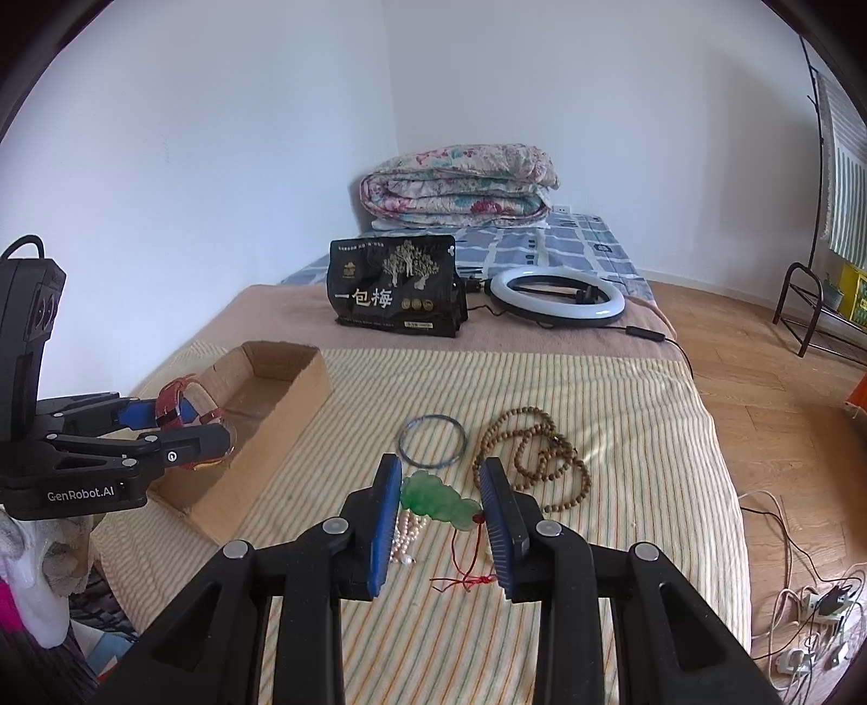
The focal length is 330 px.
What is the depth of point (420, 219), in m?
1.191
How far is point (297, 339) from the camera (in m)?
0.557
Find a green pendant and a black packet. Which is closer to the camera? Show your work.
Green pendant: at (440, 502), depth ≈ 11.9 cm
Black packet: at (396, 288), depth ≈ 51.5 cm
Comparison: 11.9 < 51.5
Answer: green pendant
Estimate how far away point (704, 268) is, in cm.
129.8
